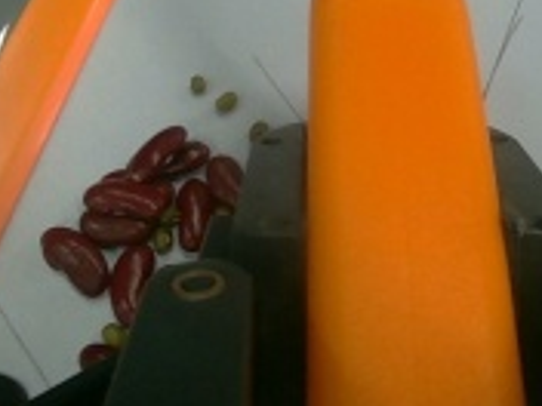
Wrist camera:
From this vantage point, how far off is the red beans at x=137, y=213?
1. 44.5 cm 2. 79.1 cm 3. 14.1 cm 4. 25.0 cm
3
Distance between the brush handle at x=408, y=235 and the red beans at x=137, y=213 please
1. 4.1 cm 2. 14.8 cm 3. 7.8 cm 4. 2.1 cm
3
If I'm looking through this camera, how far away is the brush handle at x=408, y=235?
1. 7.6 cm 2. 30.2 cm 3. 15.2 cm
1
